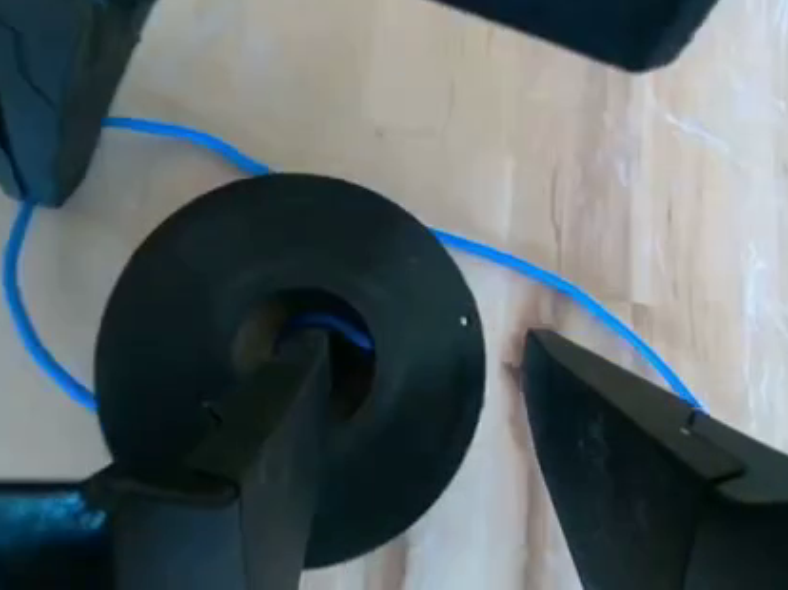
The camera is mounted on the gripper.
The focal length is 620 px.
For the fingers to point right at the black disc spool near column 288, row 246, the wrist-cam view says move up.
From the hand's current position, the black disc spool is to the left.
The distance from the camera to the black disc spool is 0.11 m.
